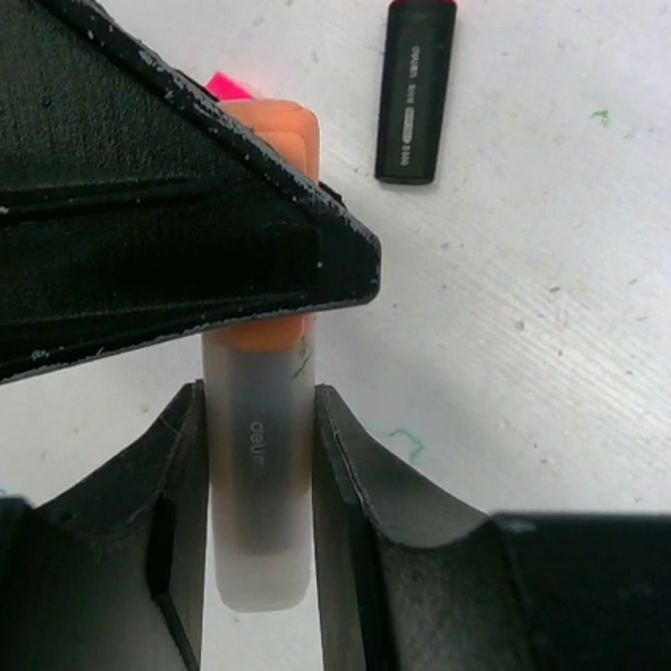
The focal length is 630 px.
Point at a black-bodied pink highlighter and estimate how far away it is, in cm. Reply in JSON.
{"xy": [423, 13], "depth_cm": 24.5}
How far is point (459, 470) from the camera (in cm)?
23.9
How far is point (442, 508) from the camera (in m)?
0.08
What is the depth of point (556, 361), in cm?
23.3
